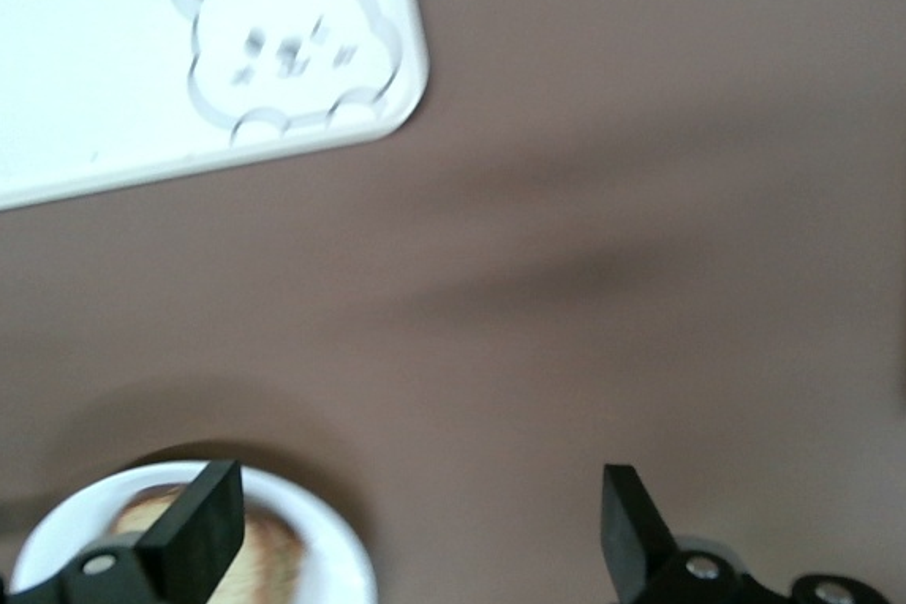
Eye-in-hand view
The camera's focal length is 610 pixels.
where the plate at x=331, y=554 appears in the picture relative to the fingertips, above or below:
below
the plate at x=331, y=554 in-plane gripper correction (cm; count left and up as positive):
[+7.9, -16.6]
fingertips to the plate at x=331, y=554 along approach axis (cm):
22.5
